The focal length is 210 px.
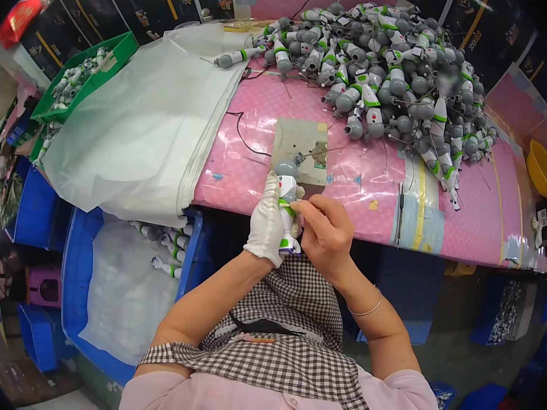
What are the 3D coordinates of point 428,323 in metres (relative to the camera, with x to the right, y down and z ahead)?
(0.748, 0.560, 0.677)

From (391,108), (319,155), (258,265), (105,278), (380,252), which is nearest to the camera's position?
(258,265)

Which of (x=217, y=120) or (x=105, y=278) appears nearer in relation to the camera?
(x=217, y=120)

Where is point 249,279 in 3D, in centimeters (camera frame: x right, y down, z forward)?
(-3.3, 10.3, 27.6)

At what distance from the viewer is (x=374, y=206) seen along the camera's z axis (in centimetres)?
36.2

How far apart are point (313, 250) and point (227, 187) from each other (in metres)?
0.201

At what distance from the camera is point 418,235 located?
351 millimetres

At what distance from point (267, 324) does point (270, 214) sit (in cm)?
26.7

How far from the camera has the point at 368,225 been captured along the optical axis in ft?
1.181

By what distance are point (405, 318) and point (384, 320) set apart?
26.32 inches

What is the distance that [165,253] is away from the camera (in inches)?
21.20

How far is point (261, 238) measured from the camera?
261mm

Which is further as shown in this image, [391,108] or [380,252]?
[380,252]

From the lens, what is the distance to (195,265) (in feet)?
1.467

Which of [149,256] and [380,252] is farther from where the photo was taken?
[380,252]

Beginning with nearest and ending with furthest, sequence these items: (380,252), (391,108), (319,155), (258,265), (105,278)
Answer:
(258,265), (319,155), (391,108), (105,278), (380,252)

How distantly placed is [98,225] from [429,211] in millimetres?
992

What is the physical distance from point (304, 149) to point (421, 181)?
0.915 feet

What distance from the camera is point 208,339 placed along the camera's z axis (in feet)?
1.331

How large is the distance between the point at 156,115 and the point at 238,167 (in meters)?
0.274

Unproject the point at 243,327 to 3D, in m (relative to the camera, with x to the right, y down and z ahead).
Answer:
(-0.061, 0.257, 0.384)

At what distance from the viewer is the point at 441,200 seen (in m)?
0.363

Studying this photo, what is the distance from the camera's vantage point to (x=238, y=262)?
0.268m
